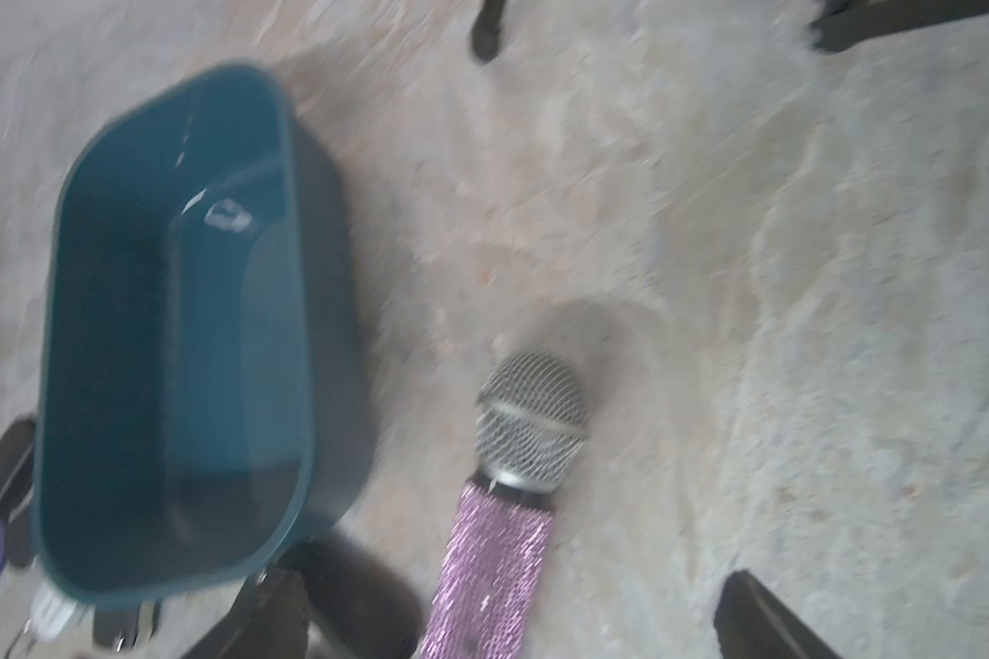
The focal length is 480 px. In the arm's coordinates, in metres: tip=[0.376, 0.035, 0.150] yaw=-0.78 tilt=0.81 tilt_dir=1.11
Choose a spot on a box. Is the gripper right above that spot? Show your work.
Box: at (136, 345)
Where the gripper would land: (606, 521)
Error right in the picture ~ -0.272 m
Error up in the picture ~ 0.086 m
Picture right, in the arm's axes = (cos(yaw), sin(yaw)) = (cos(-0.78), sin(-0.78)) = (0.711, -0.703)
Picture up, in the arm's axes = (-sin(yaw), cos(yaw)) = (0.703, 0.711)
Move = error right * picture right + error up * picture up = -0.272 * (0.711, -0.703) + 0.086 * (0.703, 0.711) = (-0.133, 0.252) m
New position = tip + move = (0.376, 0.035) + (-0.133, 0.252) = (0.243, 0.287) m
Distance to move = sqrt((-0.133)**2 + 0.252**2) = 0.285 m
Lined up (within 0.02 m)? 0.285 >= 0.02, so no
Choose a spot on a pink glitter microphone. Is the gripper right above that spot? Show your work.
Pink glitter microphone: at (494, 599)
Where the gripper would land: (606, 521)
Error right in the picture ~ -0.039 m
Error up in the picture ~ -0.025 m
Picture right, in the arm's axes = (cos(yaw), sin(yaw)) = (cos(-0.78), sin(-0.78)) = (0.711, -0.703)
Picture up, in the arm's axes = (-sin(yaw), cos(yaw)) = (0.703, 0.711)
Move = error right * picture right + error up * picture up = -0.039 * (0.711, -0.703) + (-0.025) * (0.703, 0.711) = (-0.045, 0.010) m
New position = tip + move = (0.376, 0.035) + (-0.045, 0.010) = (0.331, 0.045) m
Distance to move = sqrt((-0.045)**2 + 0.010**2) = 0.046 m
Lined up (within 0.02 m)? 0.046 >= 0.02, so no
